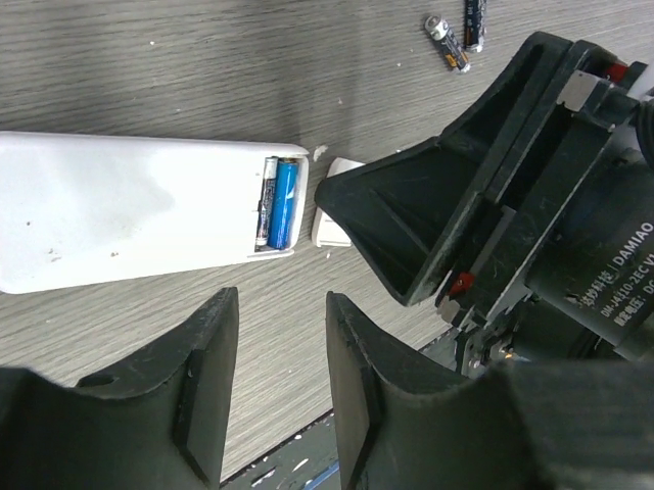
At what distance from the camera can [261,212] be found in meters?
0.201

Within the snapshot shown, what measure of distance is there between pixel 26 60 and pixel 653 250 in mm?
201

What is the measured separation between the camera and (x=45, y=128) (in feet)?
0.474

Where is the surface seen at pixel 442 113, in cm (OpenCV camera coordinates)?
(7.3, -8.3, 28.6)

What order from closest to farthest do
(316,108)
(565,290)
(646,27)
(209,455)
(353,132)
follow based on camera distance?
(209,455), (565,290), (316,108), (353,132), (646,27)

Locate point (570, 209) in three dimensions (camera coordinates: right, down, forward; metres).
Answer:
(0.075, -0.011, 0.144)

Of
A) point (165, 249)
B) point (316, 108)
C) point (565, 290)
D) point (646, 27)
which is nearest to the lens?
point (565, 290)

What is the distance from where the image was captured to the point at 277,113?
8.09 inches

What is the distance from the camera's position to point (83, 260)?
0.494ft

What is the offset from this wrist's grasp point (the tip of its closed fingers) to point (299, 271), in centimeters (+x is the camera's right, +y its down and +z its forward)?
(0.1, -0.4, 10.3)

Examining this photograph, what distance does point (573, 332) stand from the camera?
16.68 inches

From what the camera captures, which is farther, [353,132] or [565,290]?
[353,132]

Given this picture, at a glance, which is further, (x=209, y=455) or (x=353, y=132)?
(x=353, y=132)

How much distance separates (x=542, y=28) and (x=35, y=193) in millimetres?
341

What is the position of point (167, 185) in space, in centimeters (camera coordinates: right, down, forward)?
(-6.1, -2.3, 16.3)

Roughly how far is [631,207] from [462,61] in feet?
0.538

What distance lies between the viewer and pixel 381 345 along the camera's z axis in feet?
0.316

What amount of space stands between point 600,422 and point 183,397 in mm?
57

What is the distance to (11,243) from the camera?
5.25 inches

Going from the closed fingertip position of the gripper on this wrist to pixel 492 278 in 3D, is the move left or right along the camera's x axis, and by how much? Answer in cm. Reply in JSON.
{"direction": "right", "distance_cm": 7.1}

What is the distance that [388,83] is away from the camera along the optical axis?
0.806 feet

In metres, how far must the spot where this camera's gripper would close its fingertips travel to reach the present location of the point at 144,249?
0.059

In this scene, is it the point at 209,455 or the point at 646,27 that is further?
the point at 646,27

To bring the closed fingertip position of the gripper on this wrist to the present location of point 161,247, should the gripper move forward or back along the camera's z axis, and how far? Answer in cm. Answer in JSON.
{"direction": "forward", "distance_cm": 2.1}

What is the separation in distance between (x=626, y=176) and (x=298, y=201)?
0.127 m

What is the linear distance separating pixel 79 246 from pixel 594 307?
17.3cm

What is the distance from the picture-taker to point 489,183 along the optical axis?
147 mm
